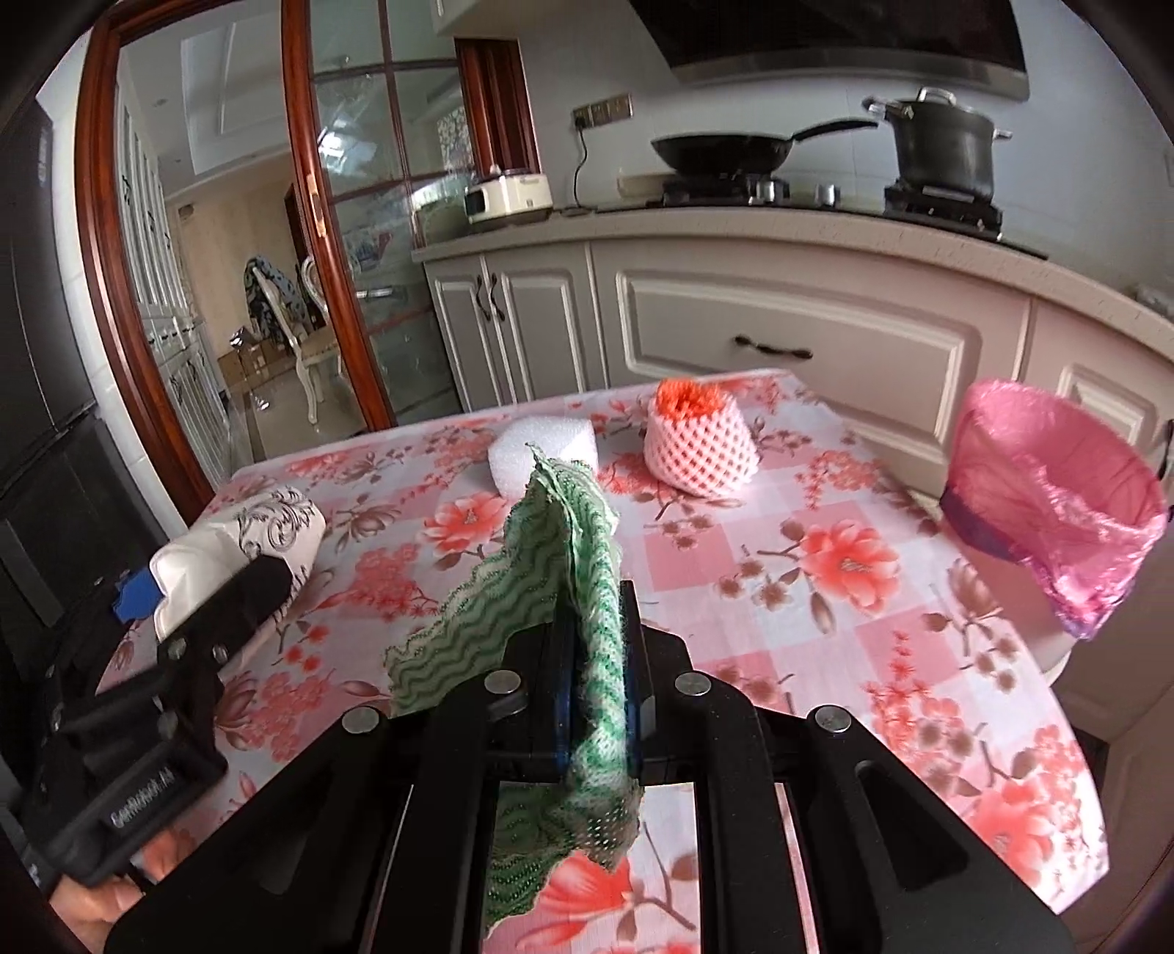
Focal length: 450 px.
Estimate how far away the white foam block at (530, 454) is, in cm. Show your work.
Real span ≈ 8.8 cm
Endpoints: (490, 469), (593, 433)
Span in the image = sqrt((593 - 490)^2 + (469 - 433)^2) = 109 px
Depth = focal length * real span / span in the image = 450 * 8.8 / 109 = 36.3 cm
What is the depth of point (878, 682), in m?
0.195
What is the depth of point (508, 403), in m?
1.311
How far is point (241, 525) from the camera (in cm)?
12.3
